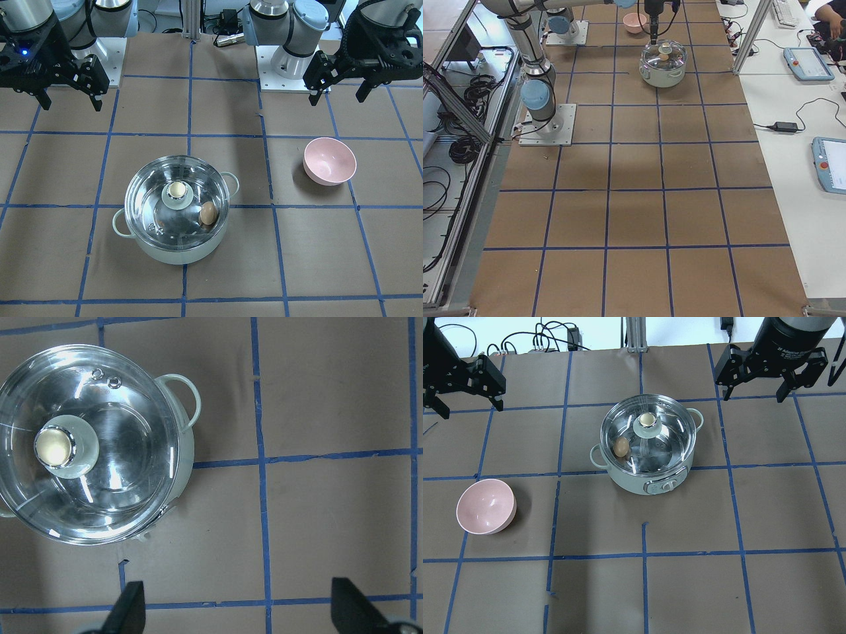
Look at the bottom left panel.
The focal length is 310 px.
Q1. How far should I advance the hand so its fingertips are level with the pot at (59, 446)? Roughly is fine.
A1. 15 cm.

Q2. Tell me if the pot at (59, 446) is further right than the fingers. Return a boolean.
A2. False

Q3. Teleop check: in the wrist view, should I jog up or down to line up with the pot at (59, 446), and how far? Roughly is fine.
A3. Up: 7 cm.

